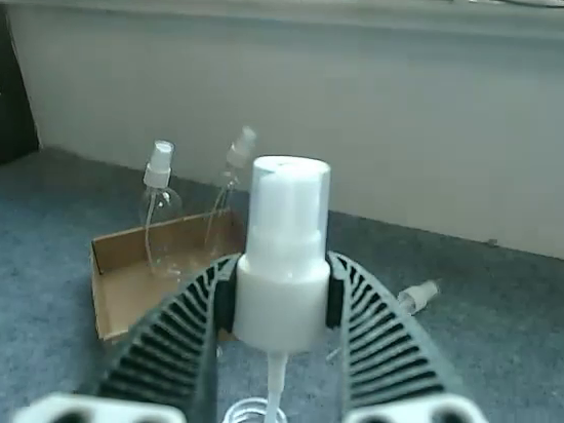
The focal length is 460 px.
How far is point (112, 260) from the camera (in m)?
0.483
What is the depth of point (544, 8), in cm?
39.1
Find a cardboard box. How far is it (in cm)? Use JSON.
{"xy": [126, 290], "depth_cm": 46.1}
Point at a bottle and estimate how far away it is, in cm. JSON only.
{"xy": [161, 204], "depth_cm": 44.5}
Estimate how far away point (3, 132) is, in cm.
73.9
